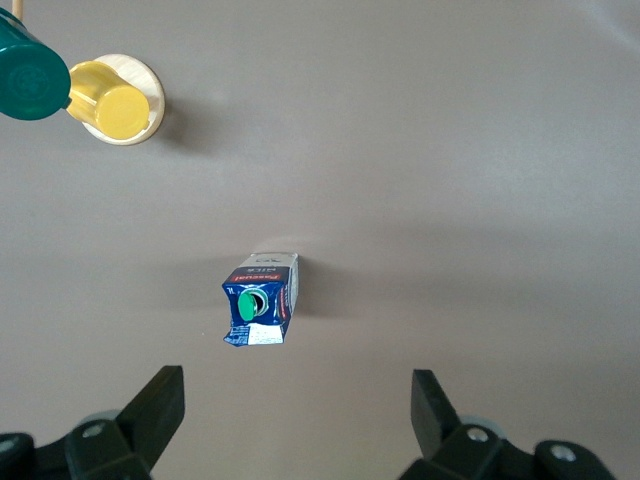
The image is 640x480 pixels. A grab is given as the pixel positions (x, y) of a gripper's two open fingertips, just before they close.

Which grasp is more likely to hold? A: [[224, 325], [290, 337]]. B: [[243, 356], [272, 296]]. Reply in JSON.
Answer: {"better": "A", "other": "finger_hits_object"}

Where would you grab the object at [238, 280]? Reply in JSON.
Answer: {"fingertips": [[225, 307], [293, 307]]}

